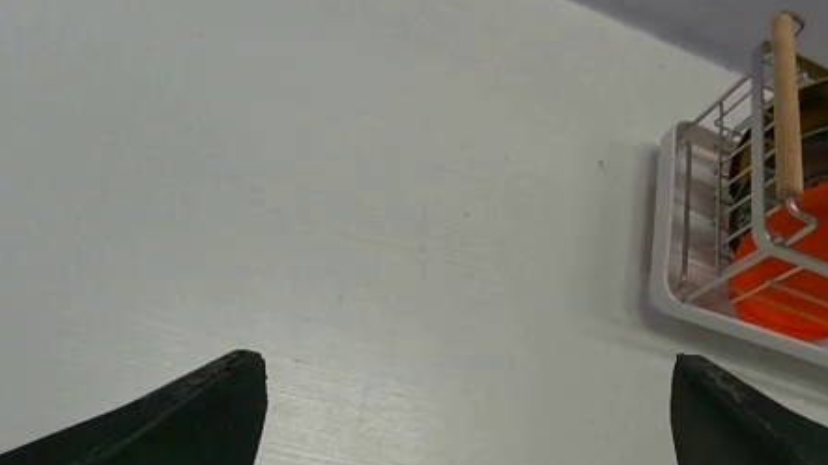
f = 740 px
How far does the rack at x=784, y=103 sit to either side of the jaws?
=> Right 7.4 inches.
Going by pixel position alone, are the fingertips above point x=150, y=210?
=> No.
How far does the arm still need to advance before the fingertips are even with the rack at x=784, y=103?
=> 11.9 inches.
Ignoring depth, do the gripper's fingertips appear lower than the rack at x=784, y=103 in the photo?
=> Yes.
